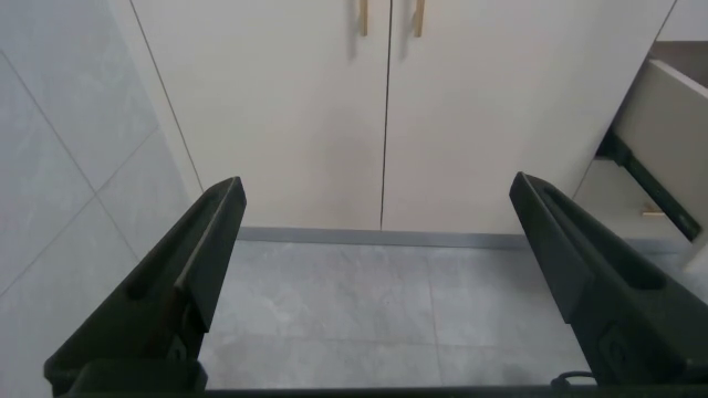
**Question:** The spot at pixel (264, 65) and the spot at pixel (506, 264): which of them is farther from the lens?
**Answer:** It's the spot at pixel (506, 264).

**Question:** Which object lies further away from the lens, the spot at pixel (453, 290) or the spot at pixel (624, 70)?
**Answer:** That would be the spot at pixel (453, 290).

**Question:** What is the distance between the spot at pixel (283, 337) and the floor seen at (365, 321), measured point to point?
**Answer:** roughly 193 millimeters

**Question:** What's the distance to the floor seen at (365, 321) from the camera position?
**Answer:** Looks like 853 millimeters.

